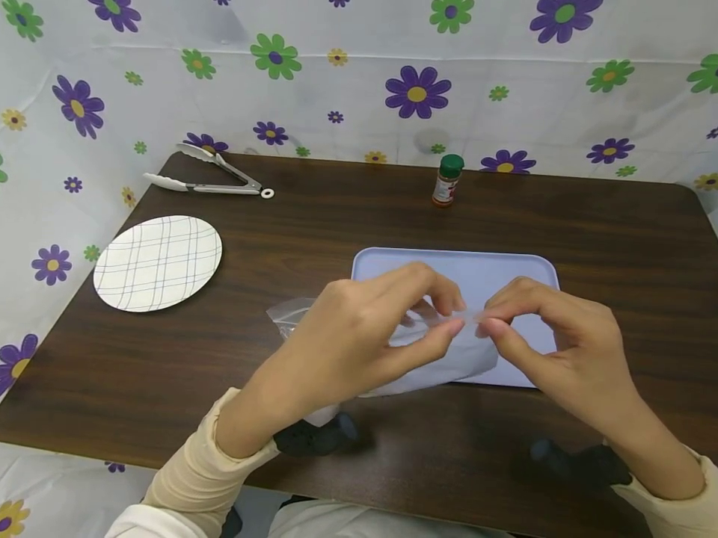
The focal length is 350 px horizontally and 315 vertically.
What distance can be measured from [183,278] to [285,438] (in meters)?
0.394

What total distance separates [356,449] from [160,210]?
1.821 feet

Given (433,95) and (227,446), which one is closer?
(227,446)

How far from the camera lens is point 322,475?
406 mm

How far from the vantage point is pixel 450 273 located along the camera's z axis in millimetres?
490

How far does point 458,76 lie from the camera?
1.627 feet

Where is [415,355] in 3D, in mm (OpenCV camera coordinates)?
(32, 55, 198)

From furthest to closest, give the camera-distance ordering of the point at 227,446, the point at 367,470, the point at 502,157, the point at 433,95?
1. the point at 502,157
2. the point at 433,95
3. the point at 367,470
4. the point at 227,446

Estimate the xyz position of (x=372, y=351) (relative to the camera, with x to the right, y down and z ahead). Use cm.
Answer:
(0.8, 4.9, 18.7)

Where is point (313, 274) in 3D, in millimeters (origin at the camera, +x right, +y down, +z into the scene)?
(-72, 9, 551)

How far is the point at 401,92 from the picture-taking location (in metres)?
0.526

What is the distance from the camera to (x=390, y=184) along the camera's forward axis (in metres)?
0.666

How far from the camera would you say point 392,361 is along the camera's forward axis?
19.5 cm

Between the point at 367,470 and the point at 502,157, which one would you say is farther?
the point at 502,157

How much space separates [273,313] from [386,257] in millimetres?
268

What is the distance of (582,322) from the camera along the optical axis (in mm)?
187

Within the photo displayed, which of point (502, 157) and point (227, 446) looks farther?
point (502, 157)

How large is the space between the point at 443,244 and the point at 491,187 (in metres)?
0.182

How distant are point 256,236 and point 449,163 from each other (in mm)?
339

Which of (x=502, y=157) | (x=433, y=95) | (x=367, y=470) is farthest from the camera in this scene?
(x=502, y=157)

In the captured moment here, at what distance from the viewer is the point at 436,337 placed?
0.200m

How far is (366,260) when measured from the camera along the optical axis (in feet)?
1.701

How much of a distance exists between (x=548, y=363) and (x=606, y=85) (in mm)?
498
